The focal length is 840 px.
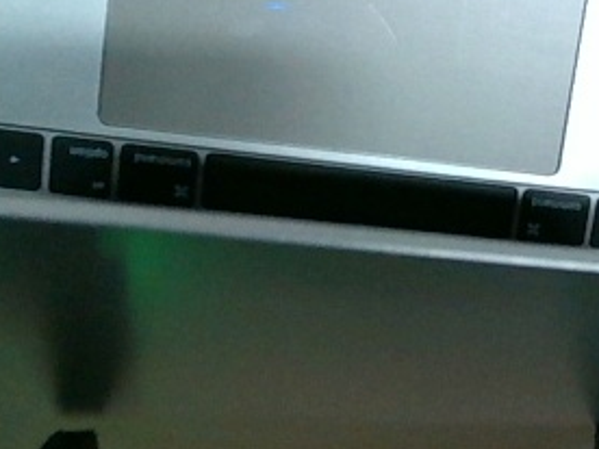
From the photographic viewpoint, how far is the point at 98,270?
0.341 ft

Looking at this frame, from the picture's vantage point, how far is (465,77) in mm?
239

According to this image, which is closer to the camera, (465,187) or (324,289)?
(324,289)

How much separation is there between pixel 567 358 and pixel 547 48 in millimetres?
139

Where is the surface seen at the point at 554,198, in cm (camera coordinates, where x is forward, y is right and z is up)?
(24.9, 7.7, 0.8)

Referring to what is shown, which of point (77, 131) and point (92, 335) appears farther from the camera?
point (77, 131)

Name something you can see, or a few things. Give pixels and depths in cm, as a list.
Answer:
- lid (354, 361): 12.7 cm

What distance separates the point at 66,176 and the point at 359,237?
165mm

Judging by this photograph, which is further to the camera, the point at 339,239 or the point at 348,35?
the point at 348,35

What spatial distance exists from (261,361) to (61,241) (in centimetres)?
4.1

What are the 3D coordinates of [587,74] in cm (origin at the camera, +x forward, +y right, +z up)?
(23.9, 8.5, 4.4)

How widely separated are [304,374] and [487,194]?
0.432ft

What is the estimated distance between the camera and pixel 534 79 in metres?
0.24

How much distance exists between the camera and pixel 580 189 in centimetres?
24.9

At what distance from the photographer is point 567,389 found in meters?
0.13

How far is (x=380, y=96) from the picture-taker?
0.24 metres

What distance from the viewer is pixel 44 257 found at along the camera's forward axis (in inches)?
4.01

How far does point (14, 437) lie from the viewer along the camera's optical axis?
0.569ft
